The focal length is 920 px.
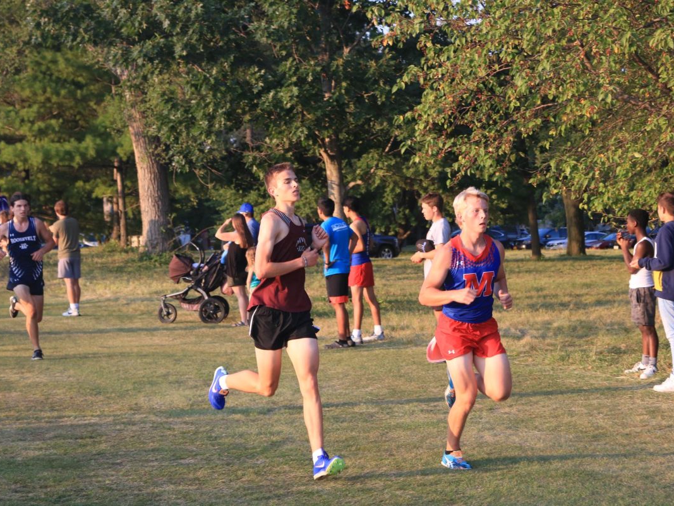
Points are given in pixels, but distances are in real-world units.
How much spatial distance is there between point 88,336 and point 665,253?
29.9 ft

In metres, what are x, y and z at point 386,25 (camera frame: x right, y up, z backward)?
(0.80, 3.63, -14.72)

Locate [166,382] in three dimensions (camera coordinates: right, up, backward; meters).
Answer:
(-1.83, -1.39, -9.92)

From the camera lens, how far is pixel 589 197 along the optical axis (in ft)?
49.1

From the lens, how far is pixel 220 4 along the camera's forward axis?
17707mm

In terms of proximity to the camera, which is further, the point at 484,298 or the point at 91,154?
the point at 91,154

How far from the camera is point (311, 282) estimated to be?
2481 centimetres

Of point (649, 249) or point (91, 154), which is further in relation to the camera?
point (91, 154)

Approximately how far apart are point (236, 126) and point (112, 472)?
522 inches

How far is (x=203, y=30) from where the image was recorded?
17.3 m

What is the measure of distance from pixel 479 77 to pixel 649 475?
289 inches

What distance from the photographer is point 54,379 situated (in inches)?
406

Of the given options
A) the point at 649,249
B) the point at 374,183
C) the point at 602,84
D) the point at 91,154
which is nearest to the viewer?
the point at 649,249

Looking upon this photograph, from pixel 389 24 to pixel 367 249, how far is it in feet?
12.4

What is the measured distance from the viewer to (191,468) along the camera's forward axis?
6.35m

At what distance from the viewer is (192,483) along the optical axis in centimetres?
598

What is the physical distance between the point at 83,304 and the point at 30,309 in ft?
26.6

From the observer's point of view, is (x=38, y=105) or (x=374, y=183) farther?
(x=38, y=105)

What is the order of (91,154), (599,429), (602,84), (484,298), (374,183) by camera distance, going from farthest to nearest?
1. (91,154)
2. (374,183)
3. (602,84)
4. (599,429)
5. (484,298)

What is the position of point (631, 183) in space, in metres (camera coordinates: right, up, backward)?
(4.78, 1.13, -14.88)

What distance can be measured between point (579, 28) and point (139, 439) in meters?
6.85

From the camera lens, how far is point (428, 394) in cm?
905

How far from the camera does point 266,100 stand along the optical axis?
1747 centimetres
